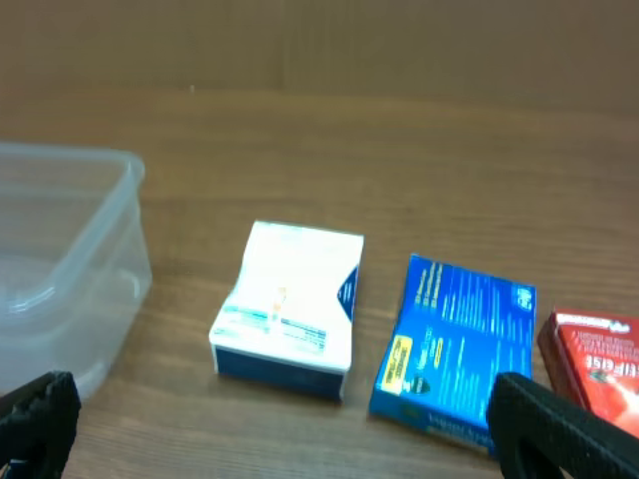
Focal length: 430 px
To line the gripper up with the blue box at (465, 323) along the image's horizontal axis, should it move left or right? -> right
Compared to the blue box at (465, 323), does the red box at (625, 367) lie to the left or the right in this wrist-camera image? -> right
